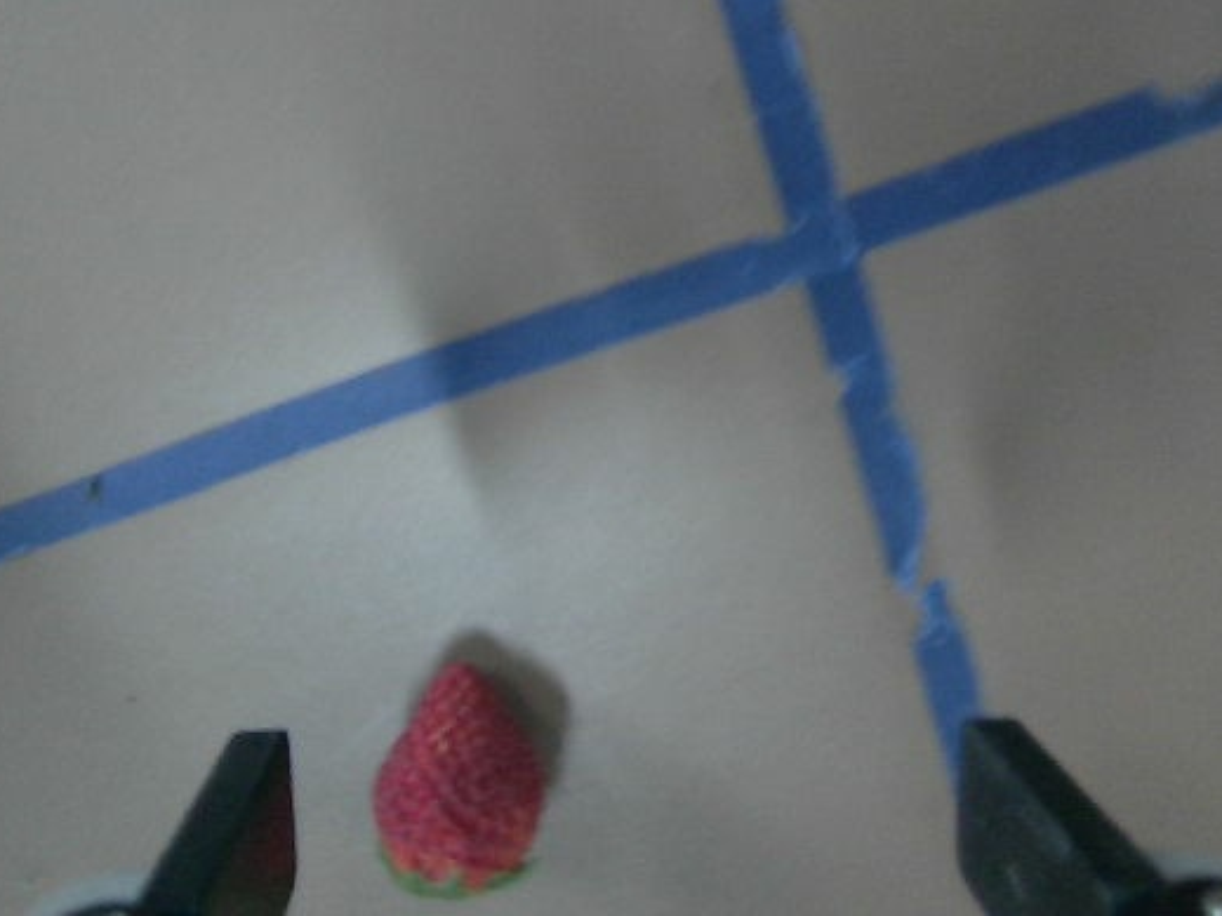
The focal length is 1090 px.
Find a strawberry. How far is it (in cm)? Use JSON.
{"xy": [462, 775], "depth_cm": 22.0}
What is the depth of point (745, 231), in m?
0.195
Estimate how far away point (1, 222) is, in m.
0.208
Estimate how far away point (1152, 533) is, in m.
0.201
